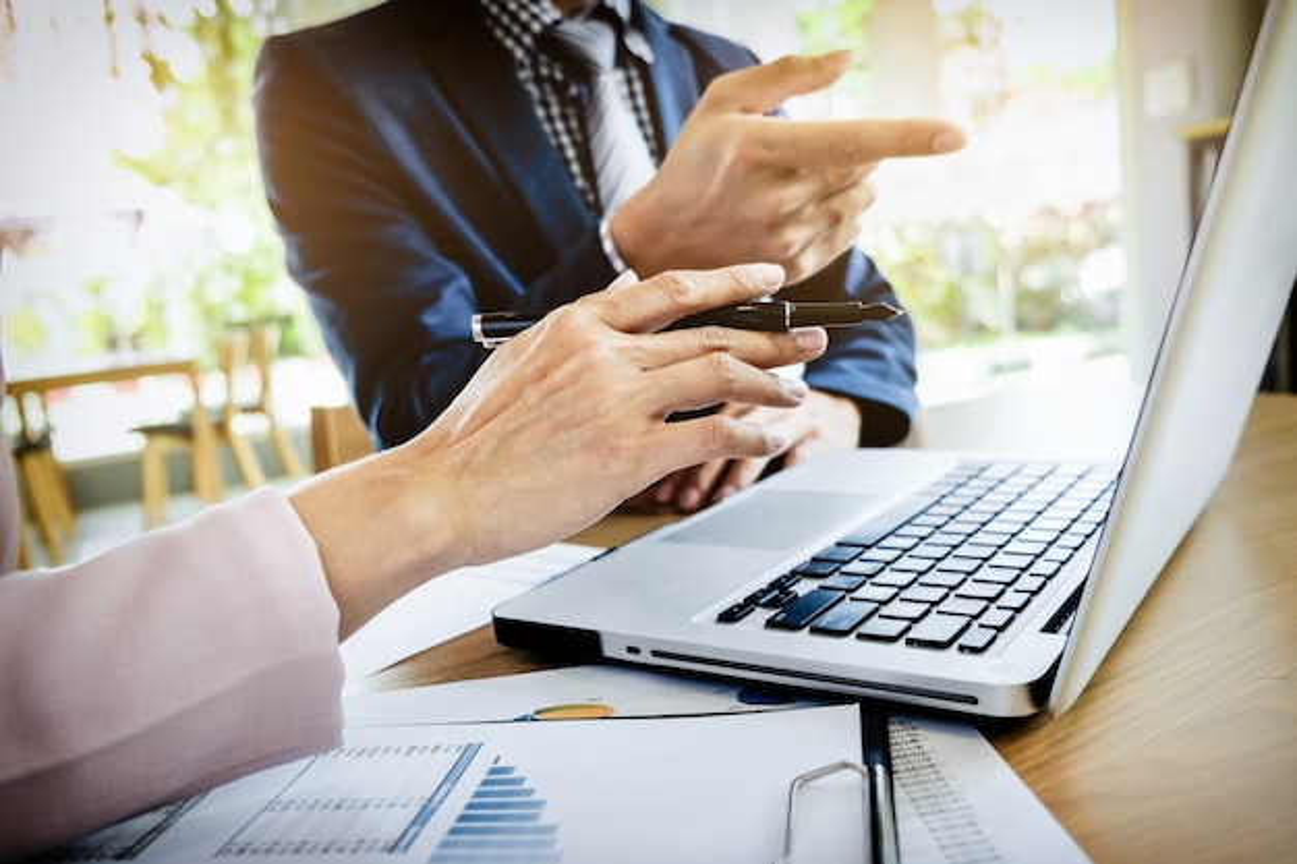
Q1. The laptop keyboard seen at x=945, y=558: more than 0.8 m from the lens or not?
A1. no

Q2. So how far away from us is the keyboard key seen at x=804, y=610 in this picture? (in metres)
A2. 0.443 m

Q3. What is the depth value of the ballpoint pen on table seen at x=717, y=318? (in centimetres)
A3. 49.8 cm

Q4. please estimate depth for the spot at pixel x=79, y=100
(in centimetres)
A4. 57.9 cm

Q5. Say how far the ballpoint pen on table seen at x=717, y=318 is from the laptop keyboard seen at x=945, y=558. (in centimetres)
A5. 11.4 cm

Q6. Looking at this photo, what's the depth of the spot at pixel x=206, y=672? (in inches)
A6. 15.1 in

